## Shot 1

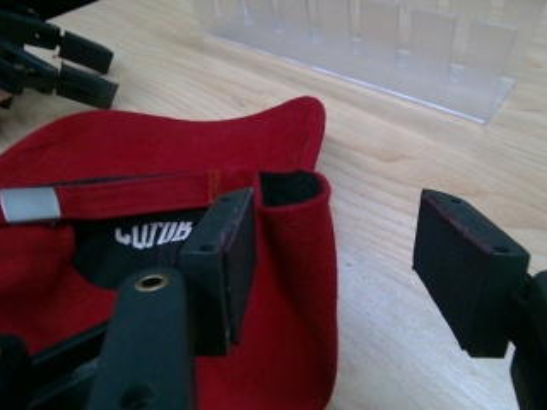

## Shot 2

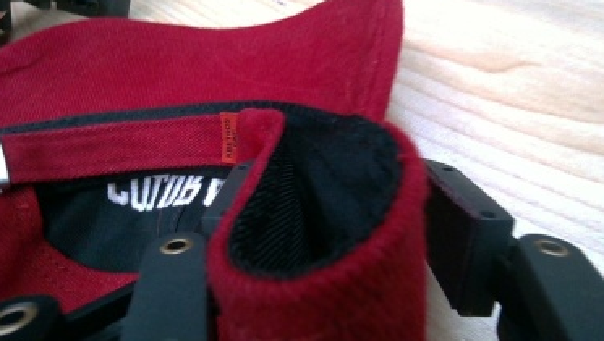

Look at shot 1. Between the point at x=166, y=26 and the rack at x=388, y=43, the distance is 0.271 m.
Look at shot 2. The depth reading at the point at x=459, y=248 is 0.073 m.
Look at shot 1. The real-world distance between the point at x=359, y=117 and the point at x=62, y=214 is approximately 0.197 m.
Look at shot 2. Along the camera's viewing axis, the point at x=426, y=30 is 0.168 m out.
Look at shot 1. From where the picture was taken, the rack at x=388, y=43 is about 0.257 m away.
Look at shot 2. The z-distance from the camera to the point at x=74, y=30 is 0.156 m.
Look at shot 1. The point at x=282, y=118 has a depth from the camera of 0.239 m.
